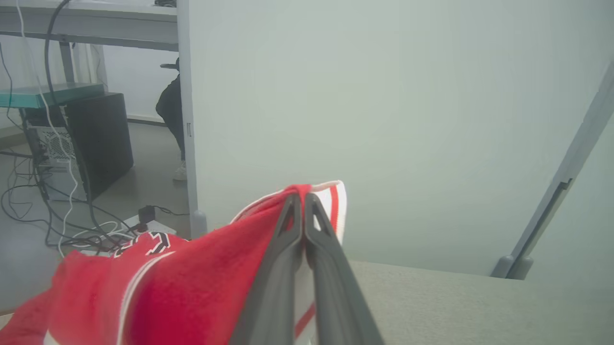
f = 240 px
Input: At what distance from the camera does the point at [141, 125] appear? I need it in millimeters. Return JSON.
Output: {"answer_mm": 2560}
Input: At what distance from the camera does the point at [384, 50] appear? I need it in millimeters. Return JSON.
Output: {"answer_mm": 513}
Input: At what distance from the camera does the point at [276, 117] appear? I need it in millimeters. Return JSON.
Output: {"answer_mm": 585}
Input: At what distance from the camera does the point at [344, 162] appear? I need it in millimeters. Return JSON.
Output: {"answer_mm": 618}
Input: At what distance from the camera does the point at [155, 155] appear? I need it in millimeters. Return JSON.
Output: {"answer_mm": 1822}
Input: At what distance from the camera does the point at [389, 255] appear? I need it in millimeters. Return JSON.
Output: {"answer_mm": 724}
